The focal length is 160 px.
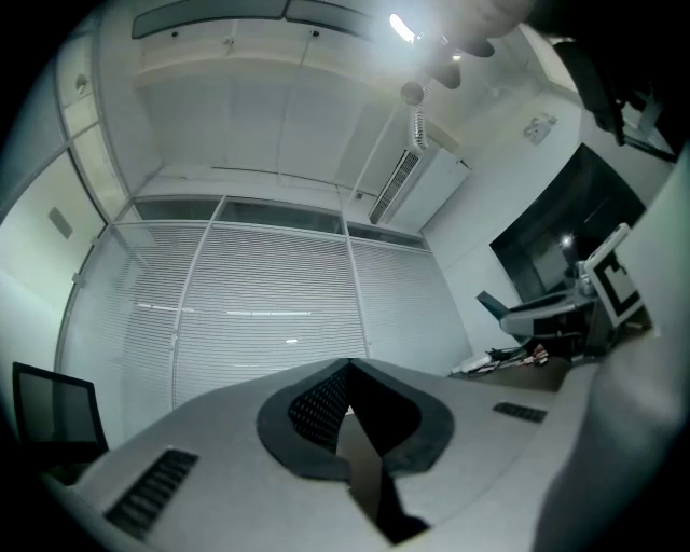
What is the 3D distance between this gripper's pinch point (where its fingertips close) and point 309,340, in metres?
1.013

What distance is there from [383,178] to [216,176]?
2.193m

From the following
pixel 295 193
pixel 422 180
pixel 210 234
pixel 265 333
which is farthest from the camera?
pixel 295 193

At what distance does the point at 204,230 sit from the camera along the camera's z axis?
107.8 cm

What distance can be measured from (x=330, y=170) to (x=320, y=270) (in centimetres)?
149.5

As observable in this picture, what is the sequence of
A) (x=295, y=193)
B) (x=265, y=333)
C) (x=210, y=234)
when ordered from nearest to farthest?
(x=265, y=333)
(x=210, y=234)
(x=295, y=193)

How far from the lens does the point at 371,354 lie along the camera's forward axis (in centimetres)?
111.4

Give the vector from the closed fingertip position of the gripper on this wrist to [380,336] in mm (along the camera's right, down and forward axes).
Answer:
(235, 407, 1104)

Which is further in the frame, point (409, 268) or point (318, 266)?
point (409, 268)

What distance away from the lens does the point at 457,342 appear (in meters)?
1.472

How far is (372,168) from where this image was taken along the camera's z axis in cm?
197.6

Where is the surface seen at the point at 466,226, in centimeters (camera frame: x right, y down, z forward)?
(139.6, -60.8, 164.6)

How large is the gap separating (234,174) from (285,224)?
3.507 ft

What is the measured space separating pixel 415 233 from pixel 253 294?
2157mm

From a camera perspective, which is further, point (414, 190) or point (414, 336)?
point (414, 190)

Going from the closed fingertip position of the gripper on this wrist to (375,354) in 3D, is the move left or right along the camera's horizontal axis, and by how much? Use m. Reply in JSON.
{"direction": "right", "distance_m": 0.191}

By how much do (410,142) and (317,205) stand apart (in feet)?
3.720

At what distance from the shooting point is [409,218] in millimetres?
1981

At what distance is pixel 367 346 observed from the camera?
114.0 centimetres

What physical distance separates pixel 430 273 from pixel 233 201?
2.354 meters

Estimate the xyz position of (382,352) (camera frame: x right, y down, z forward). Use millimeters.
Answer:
(252, 562, 1157)

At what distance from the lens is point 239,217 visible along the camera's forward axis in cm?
132.0

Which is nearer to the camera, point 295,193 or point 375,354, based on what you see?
point 375,354

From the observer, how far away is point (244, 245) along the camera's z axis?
1166mm

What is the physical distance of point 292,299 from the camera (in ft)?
3.668

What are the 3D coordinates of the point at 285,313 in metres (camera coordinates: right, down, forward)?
(-0.431, 0.240, 1.046)

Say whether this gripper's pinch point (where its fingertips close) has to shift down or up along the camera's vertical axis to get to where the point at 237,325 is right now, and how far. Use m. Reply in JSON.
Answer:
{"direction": "down", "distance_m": 0.242}
